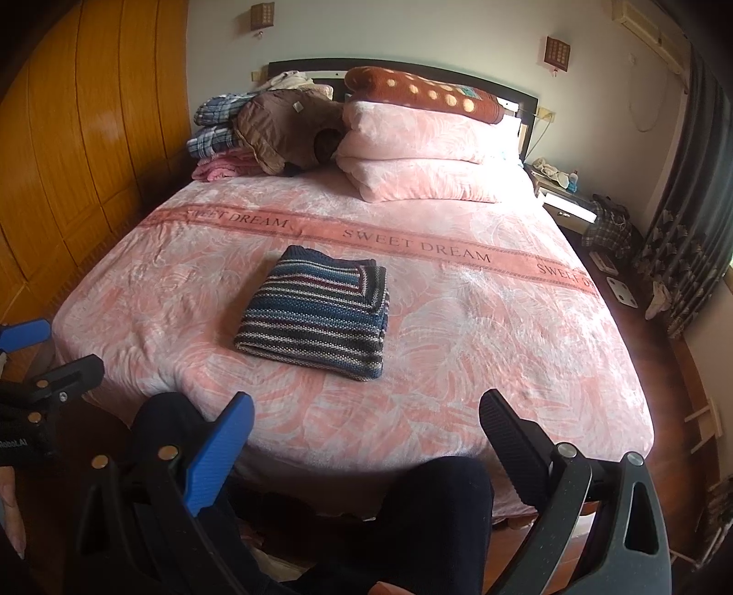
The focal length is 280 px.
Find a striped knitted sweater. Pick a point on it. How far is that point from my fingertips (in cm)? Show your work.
Where the fingertips would meet: at (368, 389), depth ~ 12.9 cm
Striped knitted sweater: at (319, 308), depth ~ 47.5 cm
Ahead = object depth - fingertip depth = 47.5 - 12.9 = 34.6 cm
Right of the fingertips ~ -8.0 cm
Down from the fingertips ~ -4.2 cm
Total distance = sqrt(ahead**2 + right**2 + down**2) = sqrt(34.6**2 + (-8.0)**2 + (-4.2)**2) = 35.8 cm
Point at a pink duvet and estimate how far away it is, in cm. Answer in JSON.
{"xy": [495, 302], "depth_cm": 62.3}
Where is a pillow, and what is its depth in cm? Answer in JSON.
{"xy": [372, 83], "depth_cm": 66.6}
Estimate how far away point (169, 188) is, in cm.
181.5
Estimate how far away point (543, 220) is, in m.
1.031
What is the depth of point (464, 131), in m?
0.794
